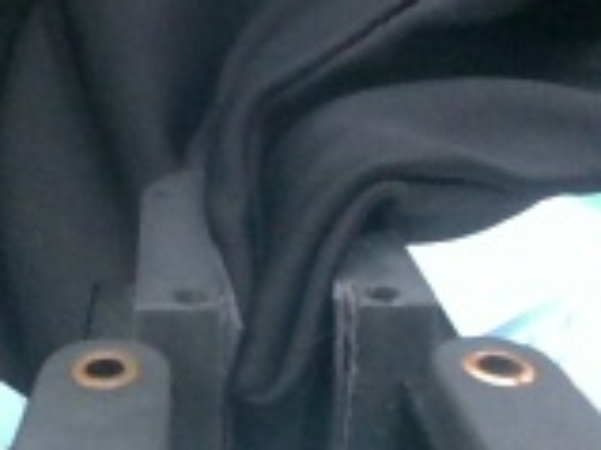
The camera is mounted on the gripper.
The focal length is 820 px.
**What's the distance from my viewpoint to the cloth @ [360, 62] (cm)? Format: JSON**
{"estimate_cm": 9.8}

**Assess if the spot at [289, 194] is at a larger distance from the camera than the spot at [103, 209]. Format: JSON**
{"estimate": false}

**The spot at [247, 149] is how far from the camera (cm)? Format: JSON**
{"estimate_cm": 10.1}

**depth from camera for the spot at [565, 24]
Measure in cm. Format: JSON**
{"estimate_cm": 10.7}

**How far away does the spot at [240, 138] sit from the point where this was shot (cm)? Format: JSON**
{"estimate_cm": 10.1}

